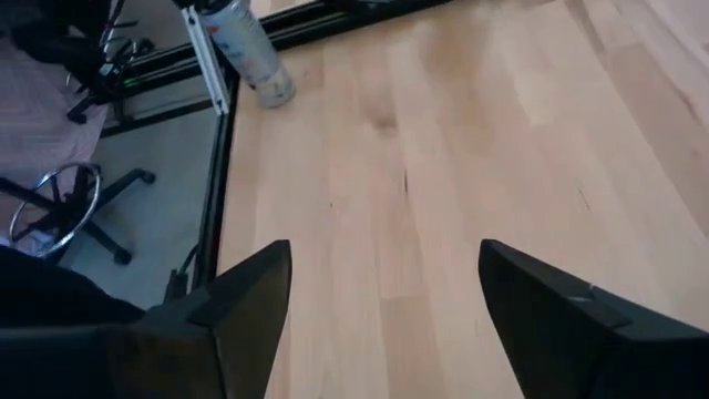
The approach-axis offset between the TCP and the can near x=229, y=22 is 0.346 m.
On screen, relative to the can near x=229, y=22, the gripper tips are lower.
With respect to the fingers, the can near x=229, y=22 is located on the left.
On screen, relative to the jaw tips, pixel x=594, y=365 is lower.
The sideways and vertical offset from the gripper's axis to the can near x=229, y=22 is 0.151 m left and 0.100 m up.
